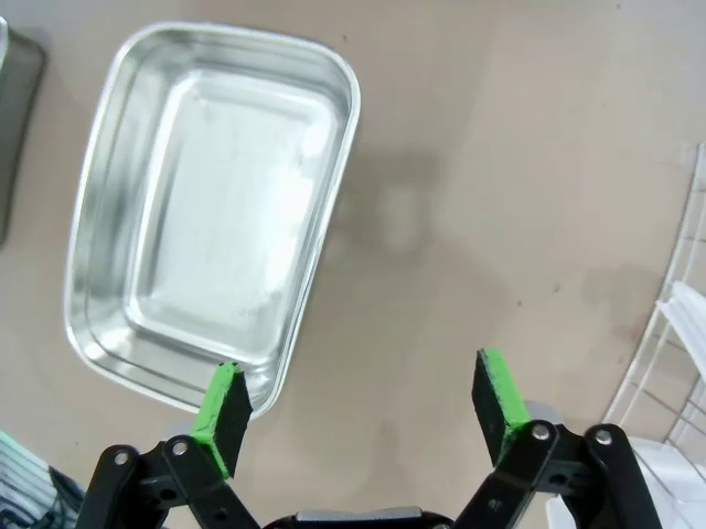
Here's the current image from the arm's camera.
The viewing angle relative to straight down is 9 degrees.
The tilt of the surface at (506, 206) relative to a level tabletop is 0 degrees.
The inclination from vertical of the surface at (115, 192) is 10 degrees.
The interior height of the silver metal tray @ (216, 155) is 0.05 metres.
